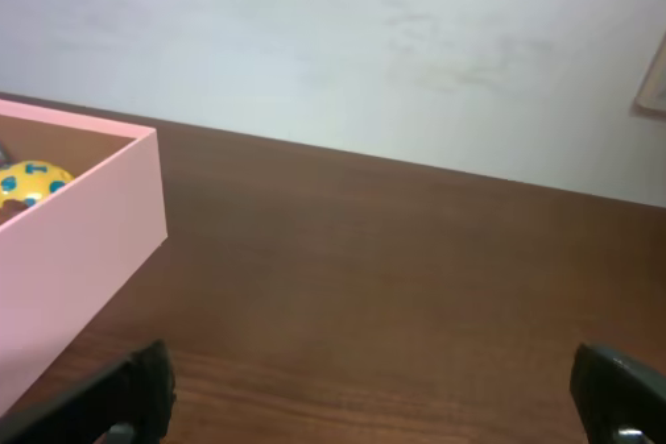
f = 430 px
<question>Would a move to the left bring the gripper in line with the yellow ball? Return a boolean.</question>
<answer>true</answer>
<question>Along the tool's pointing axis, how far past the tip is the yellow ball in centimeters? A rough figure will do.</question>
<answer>21 cm</answer>
